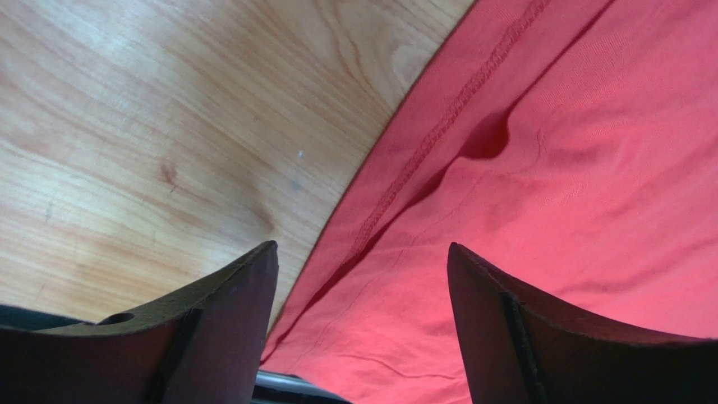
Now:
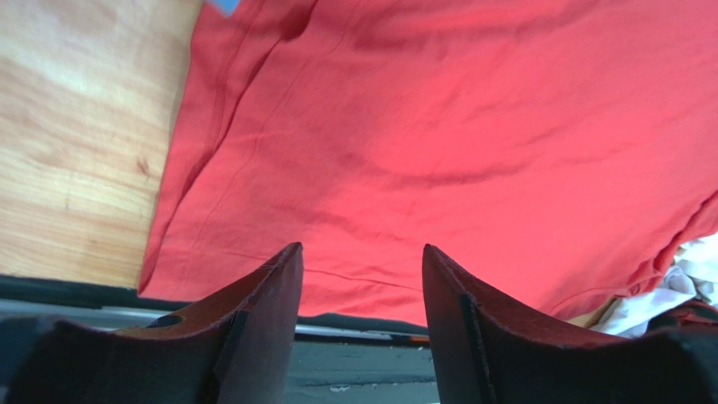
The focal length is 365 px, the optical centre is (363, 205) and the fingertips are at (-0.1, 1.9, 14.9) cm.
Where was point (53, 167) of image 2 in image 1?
[34, 154]
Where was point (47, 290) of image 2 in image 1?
[8, 318]
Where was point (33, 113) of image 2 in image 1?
[13, 69]
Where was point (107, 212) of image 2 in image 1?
[106, 228]
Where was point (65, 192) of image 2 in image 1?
[48, 193]
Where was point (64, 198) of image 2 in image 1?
[45, 201]
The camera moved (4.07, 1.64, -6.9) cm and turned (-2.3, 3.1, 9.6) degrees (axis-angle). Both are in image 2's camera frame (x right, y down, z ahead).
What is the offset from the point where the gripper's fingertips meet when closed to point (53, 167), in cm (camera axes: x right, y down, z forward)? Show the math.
Same point in image 1: (34, 154)
Lens distortion: small
Corrected for the turn = (34, 154) rotated by (2.3, -3.1, -9.6) degrees = (-10, 197)
Parallax in x = -10 - 53 = -63 px
Pixels from centre = -10 - 363 = -373 px
Depth = (focal length * move right - pixels from centre * move ahead) / parallax = (365 * 4.07 - (-373) * (-6.9)) / (-63) = (1485.55 - 2573.7) / (-63) = -1088.15 / (-63) = 17.3 cm
Right of the camera ~ -15.0 cm
Down from the camera ~ -1.8 cm
Offset = (right, down, depth) - fingertips = (-15.0, -1.8, 17.3) - (-0.1, 1.9, 14.9) = (-14.9, -3.7, 2.4) cm
Between the fingers? no
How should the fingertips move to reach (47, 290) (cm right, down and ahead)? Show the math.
Same point in image 1: (8, 318)
Lens distortion: small
Corrected for the turn = (8, 318) rotated by (2.3, -3.1, -9.6) degrees = (-2, 369)
Parallax in y = 369 - 290 = 79 px
Pixels from centre = 369 - 205 = 164 px
Depth = (focal length * move down - pixels from centre * move ahead) / parallax = (365 * 1.64 - 164 * (-6.9)) / 79 = (598.6 - (-1131.6)) / 79 = 1730.2 / 79 = 21.9 cm
Right of the camera ~ -19.2 cm
Down from the camera ~ 5.2 cm
Offset = (right, down, depth) - fingertips = (-19.2, 5.2, 21.9) - (-0.1, 1.9, 14.9) = (-19.1, 3.3, 7.0) cm
Between the fingers? no
